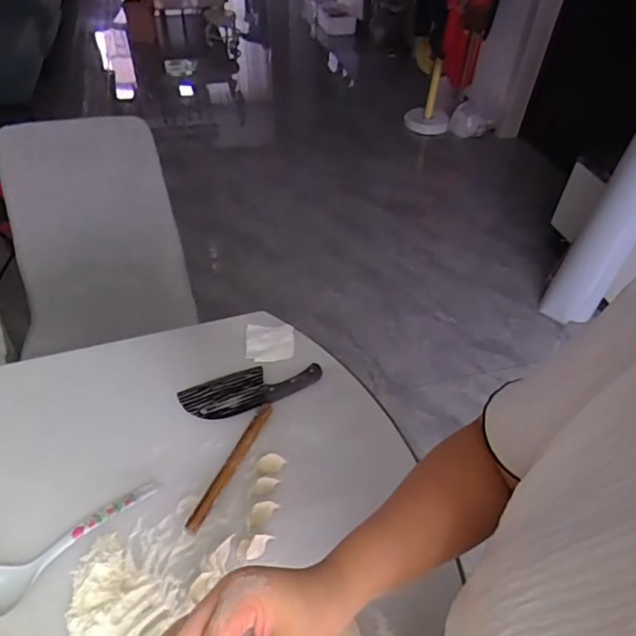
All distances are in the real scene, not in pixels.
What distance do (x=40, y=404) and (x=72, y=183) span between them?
74.7 centimetres

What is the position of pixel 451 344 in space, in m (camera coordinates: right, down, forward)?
(0.563, 0.111, 2.125)

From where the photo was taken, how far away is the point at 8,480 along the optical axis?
801 millimetres

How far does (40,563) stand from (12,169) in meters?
1.050

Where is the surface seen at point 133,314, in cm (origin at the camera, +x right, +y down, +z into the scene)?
(-54.2, -1.0, 148.3)

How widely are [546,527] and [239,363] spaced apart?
2.370 ft

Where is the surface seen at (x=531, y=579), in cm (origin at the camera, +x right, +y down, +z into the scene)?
(12.0, 14.7, 28.4)

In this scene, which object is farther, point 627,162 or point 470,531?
point 627,162

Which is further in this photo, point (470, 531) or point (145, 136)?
point (145, 136)

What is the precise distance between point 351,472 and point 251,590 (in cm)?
51.9

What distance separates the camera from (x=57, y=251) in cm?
145.1

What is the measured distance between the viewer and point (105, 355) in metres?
0.968

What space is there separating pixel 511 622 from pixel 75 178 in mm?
1470

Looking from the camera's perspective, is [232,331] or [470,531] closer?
[470,531]

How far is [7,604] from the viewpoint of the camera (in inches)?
25.51

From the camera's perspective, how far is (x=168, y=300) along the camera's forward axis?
151.4cm

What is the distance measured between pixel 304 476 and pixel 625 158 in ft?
6.176

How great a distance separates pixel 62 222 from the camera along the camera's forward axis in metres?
1.413

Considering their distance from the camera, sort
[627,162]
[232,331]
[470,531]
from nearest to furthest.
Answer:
[470,531], [232,331], [627,162]

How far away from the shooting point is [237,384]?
3.031 ft

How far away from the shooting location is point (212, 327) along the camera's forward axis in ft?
3.375

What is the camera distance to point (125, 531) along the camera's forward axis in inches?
28.83

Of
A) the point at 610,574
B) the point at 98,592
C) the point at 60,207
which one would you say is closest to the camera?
the point at 610,574
